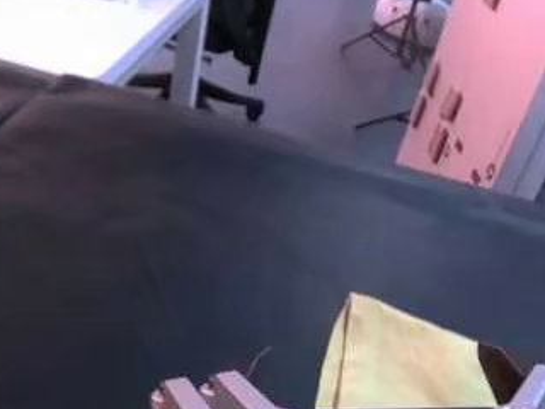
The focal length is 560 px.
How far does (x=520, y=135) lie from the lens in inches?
43.95

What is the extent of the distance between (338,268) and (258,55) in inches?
62.56

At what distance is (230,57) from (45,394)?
2609 millimetres

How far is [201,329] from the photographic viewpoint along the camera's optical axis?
12.36 inches

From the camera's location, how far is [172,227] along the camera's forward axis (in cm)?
37.9

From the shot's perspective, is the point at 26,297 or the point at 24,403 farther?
the point at 26,297

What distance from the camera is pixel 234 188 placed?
0.43 meters

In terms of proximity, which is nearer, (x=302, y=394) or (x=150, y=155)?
(x=302, y=394)

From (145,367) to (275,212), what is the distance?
0.526 feet

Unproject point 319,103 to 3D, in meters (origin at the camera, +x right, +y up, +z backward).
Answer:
(0.221, 0.461, -2.576)

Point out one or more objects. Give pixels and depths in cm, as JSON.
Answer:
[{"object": "shirt", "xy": [399, 362], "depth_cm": 31.9}]

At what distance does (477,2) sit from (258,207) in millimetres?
1261

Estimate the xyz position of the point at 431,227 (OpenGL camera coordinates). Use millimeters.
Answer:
(128, -18, -438)

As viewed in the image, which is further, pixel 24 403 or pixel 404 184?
pixel 404 184

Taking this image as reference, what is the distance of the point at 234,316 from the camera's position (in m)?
0.33

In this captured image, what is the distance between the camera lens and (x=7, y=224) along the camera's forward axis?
35.3cm

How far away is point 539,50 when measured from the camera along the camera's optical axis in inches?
42.29

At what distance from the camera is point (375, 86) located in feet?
9.56
